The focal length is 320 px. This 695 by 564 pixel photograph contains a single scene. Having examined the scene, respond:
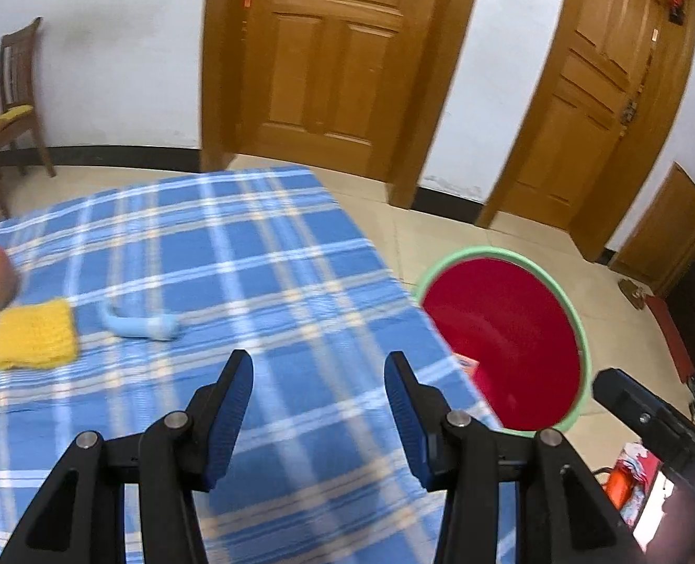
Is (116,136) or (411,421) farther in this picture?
(116,136)

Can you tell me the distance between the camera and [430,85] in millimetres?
1022

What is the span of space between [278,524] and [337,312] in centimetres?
16.5

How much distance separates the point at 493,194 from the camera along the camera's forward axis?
135.0cm

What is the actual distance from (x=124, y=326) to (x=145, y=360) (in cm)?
2.9

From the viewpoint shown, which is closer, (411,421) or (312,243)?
(411,421)

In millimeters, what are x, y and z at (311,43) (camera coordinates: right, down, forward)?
(-131, -1013, 1089)

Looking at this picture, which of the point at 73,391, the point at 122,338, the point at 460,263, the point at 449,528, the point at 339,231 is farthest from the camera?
the point at 460,263

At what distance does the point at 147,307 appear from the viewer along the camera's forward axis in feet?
0.71

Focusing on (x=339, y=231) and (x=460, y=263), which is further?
(x=460, y=263)

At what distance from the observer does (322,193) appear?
379 millimetres

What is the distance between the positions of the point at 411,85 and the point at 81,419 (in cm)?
149.8

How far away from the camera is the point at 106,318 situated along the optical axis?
0.18 meters

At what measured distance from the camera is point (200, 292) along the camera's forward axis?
0.788 feet

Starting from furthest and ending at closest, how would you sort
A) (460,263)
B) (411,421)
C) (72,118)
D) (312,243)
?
(72,118) > (460,263) > (312,243) > (411,421)

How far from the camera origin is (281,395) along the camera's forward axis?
199 mm

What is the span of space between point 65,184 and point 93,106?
1.399ft

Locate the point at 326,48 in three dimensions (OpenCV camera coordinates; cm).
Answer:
(-6.9, -99.4, 110.6)

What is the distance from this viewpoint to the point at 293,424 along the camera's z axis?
187 millimetres

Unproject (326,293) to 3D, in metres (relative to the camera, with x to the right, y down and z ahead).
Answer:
(-0.018, 0.010, 0.269)

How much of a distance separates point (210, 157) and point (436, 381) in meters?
1.38

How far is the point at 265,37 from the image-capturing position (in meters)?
1.06

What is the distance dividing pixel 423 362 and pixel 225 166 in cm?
141.4
